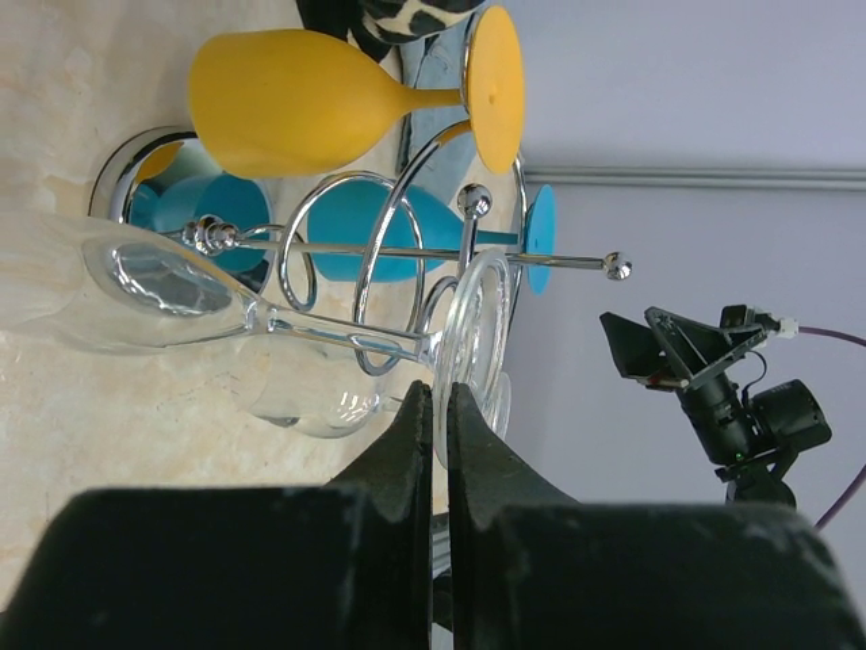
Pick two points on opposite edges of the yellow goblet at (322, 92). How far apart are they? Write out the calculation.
True size ≈ 17.9 cm
Opposite edges: (190, 95), (523, 89)
Size in pixels = √((523 − 190)² + (95 − 89)²) = 333 px
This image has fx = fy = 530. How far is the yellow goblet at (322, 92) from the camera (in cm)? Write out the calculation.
Depth = focal length × true size ÷ size in pixels = 530 × 17.9 ÷ 333 = 28.5 cm
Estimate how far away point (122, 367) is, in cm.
35.3
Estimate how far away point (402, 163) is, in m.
0.624
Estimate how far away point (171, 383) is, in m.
0.389
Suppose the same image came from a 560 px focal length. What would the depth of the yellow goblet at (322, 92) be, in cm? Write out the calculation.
Depth = focal length × true size ÷ size in pixels = 560 × 17.9 ÷ 333 = 30.1 cm
